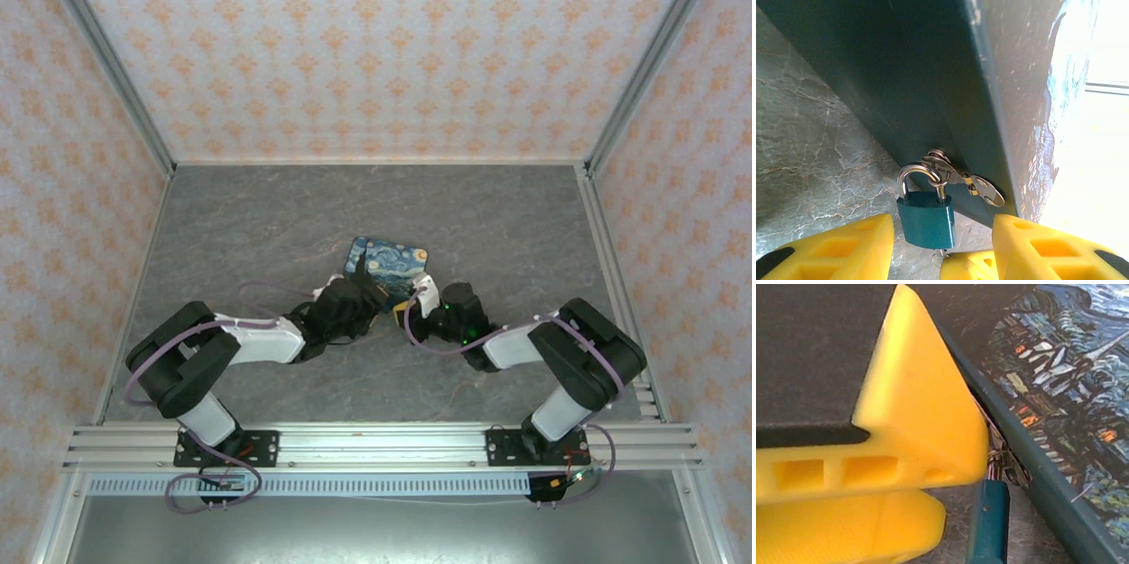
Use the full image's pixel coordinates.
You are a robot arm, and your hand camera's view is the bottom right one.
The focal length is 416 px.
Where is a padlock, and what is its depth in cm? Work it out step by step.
Position in the image: (988, 529)
Edge pixels: (971, 519), (1008, 521)
Span in pixels = sqrt((1008 - 971)**2 + (521 - 519)**2) = 37 px
Real span ~ 1.0 cm
Depth = focal length * real span / span in pixels = 416 * 1.0 / 37 = 11.2 cm
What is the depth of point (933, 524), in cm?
13.0
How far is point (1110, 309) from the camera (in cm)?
10.5
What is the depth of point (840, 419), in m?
0.060
